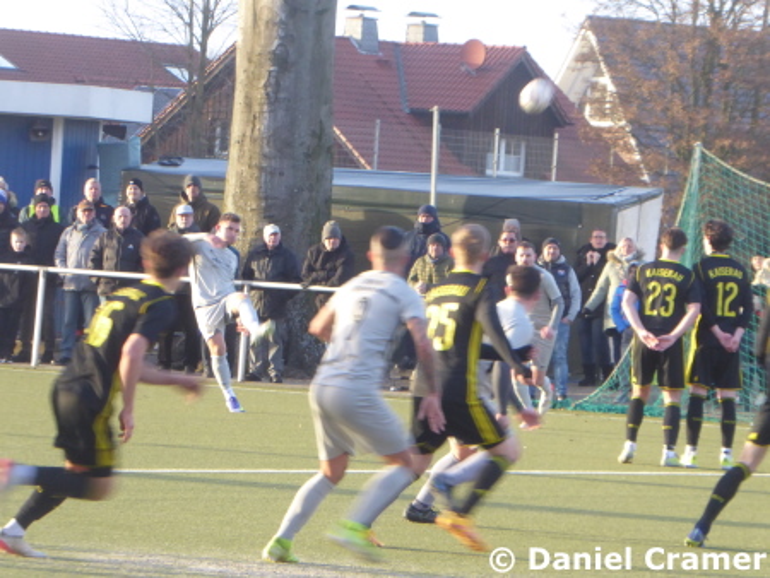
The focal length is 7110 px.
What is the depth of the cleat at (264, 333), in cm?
6240.0
